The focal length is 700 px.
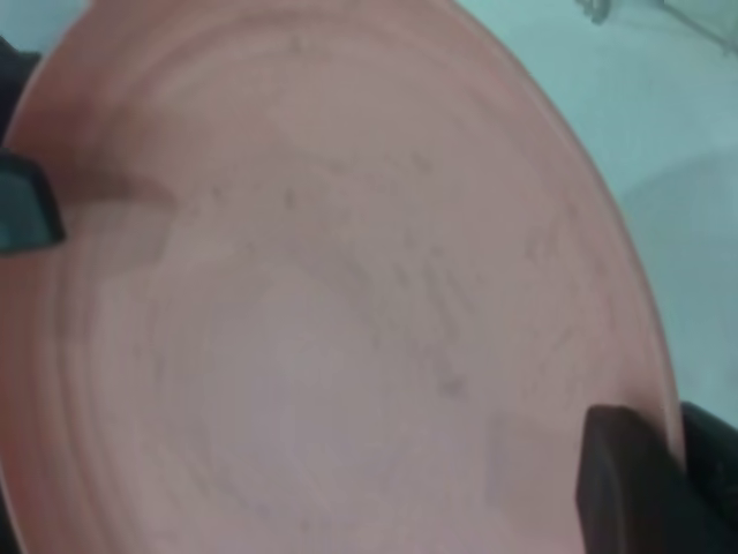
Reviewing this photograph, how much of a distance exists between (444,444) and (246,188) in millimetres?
89

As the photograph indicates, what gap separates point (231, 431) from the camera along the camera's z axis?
0.687 feet

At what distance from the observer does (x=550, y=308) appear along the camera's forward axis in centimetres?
14.7

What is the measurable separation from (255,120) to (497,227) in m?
0.077

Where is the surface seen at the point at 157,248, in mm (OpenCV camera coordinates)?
(-64, -11, 218)

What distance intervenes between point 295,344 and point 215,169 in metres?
0.056

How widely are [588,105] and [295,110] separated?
0.187 meters

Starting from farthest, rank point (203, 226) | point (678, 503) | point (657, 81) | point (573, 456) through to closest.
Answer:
point (657, 81) → point (203, 226) → point (573, 456) → point (678, 503)

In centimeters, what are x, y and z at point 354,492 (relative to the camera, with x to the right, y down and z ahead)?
(-0.2, 5.5, 18.6)

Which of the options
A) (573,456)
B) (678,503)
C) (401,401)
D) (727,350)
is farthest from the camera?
(727,350)

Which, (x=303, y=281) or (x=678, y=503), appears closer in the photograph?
(x=678, y=503)

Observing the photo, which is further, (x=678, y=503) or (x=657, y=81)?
(x=657, y=81)

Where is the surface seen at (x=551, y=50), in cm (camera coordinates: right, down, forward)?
(9.3, -11.4, 34.7)

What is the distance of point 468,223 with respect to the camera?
16.0cm

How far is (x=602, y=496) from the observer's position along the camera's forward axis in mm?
104

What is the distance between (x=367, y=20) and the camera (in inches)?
6.46

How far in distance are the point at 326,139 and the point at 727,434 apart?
114 mm

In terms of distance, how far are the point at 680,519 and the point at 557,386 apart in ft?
0.195

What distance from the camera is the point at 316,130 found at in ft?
0.598

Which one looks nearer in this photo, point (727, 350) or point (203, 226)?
point (203, 226)

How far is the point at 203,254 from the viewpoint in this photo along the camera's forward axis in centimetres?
21.0

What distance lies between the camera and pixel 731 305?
0.253 m

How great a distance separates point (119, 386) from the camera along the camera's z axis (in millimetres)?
231
